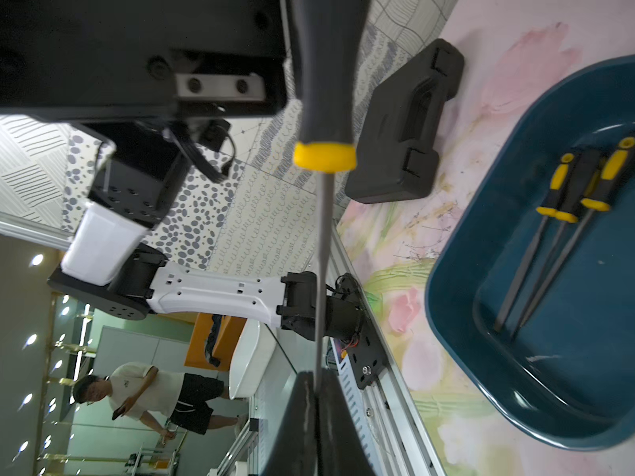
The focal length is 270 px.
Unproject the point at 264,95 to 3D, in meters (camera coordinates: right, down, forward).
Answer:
(-0.025, -0.062, 0.123)

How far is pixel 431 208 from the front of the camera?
1.338 feet

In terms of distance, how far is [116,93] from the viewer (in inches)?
3.57

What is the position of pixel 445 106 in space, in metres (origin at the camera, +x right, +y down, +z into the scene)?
(0.213, -0.205, 0.447)

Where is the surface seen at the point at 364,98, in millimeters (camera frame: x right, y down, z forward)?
(106, -297, 604)

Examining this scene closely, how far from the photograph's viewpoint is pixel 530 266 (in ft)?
0.862

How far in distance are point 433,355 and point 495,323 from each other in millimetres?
87

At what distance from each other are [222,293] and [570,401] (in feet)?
1.272

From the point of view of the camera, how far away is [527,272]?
26.4cm

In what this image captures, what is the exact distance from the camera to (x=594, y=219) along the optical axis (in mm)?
231

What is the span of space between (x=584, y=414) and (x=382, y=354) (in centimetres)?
22.4

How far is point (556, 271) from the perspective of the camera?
24.2 centimetres

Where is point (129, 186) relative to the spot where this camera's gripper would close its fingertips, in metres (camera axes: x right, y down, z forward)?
(-0.142, -0.085, 0.103)

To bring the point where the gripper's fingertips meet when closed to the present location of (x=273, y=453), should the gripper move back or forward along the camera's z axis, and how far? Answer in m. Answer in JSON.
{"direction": "back", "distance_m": 0.033}

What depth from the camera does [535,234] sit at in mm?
263

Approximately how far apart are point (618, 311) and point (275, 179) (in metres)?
0.582

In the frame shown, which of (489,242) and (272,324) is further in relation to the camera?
(272,324)

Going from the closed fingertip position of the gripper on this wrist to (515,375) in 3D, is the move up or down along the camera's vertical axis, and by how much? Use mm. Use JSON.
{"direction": "down", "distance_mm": 63}

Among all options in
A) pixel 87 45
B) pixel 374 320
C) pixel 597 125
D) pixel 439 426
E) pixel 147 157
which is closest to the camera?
pixel 87 45

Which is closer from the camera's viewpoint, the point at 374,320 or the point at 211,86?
the point at 211,86

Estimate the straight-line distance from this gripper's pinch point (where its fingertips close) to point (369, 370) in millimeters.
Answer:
345

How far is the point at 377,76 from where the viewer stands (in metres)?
0.586

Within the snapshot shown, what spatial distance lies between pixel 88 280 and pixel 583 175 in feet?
1.788

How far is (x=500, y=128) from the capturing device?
0.341 metres

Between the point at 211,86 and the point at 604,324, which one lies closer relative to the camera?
the point at 211,86

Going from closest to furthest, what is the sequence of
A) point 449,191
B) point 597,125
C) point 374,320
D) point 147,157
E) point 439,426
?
point 147,157 → point 597,125 → point 439,426 → point 449,191 → point 374,320

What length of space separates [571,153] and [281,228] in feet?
1.899
